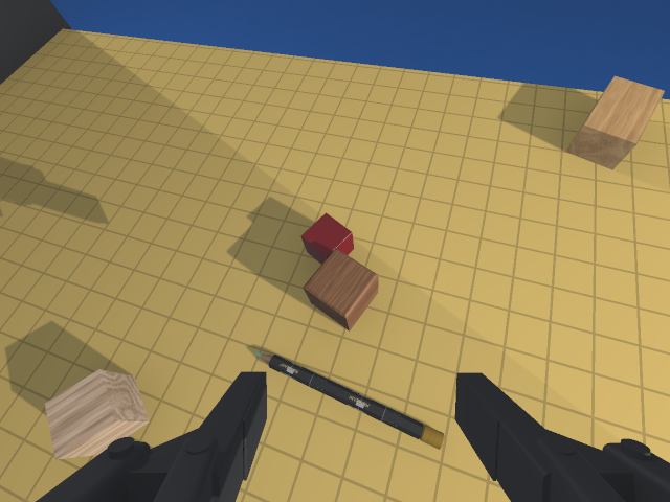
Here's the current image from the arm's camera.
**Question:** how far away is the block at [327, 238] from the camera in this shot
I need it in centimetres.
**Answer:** 24.6cm from the camera.

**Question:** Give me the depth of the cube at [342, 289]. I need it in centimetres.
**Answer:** It's about 21.7cm away.

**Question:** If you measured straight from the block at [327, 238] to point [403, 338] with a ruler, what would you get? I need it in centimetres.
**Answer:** Looks like 8.9cm.

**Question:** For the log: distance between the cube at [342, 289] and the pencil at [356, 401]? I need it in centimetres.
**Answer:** I'd say 7.0cm.

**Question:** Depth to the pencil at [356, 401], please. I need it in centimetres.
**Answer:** I'd estimate 21.1cm.

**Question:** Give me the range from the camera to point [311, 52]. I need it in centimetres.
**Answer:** 144.7cm or so.

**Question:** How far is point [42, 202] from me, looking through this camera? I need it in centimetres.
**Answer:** 32.9cm.

